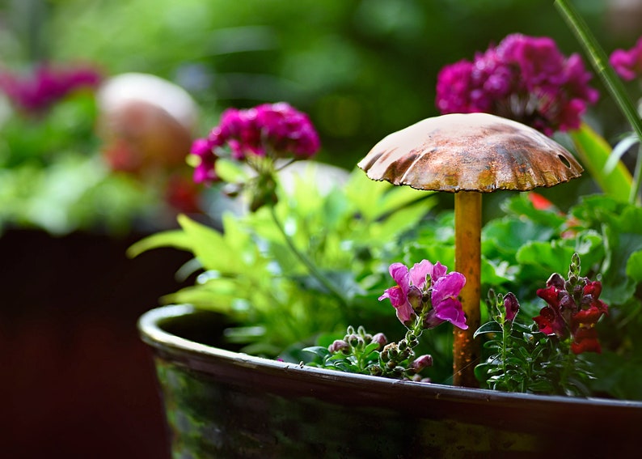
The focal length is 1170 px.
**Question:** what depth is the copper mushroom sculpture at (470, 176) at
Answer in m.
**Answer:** The copper mushroom sculpture at (470, 176) sits about 0.685 m away.

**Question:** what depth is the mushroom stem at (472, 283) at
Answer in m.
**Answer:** The mushroom stem at (472, 283) sits about 0.748 m away.

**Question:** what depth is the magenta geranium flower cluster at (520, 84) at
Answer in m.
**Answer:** The magenta geranium flower cluster at (520, 84) sits about 0.885 m away.

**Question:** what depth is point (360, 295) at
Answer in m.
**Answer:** Point (360, 295) sits about 0.868 m away.

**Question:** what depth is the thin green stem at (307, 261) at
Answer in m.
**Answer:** The thin green stem at (307, 261) sits about 0.916 m away.

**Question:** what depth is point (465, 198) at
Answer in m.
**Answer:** Point (465, 198) sits about 0.743 m away.

